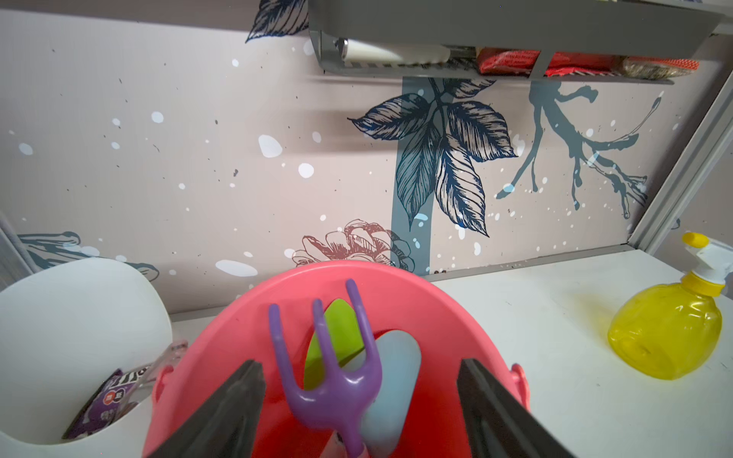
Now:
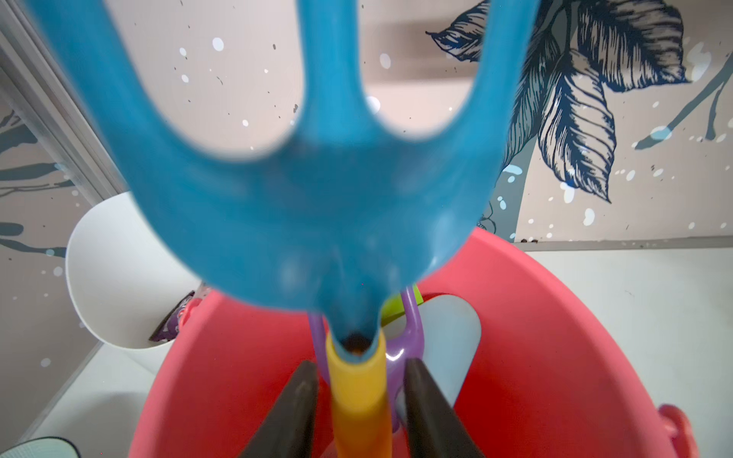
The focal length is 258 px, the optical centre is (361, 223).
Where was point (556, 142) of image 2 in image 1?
[447, 195]
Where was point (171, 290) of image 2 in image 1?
[96, 371]
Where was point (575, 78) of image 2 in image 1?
[452, 152]
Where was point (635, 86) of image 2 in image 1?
[488, 158]
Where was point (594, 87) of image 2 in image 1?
[465, 159]
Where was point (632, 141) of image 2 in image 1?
[493, 193]
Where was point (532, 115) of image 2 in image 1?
[429, 177]
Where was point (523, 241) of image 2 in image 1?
[436, 272]
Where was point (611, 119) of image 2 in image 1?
[478, 179]
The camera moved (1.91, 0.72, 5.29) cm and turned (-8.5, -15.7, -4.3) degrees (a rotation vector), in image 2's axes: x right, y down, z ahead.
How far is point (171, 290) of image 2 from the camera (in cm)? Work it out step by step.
Same point in image 1: (96, 371)
Lens distortion: small, but non-square pixels can throw off triangulation
Depth by eye ≈ 30.4 cm
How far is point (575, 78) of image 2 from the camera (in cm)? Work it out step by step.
Same point in image 1: (452, 152)
Lens distortion: small, but non-square pixels can throw off triangulation
Depth by eye ≈ 32.3 cm
